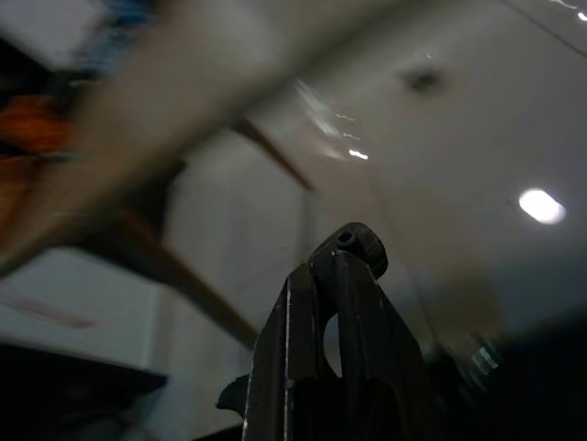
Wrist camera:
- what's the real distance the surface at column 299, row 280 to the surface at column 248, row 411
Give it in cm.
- About 3.3 cm.
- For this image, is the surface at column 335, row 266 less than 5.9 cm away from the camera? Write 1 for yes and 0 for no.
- 0
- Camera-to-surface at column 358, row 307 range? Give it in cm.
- About 7.9 cm.
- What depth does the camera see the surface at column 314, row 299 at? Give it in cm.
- About 8.4 cm.
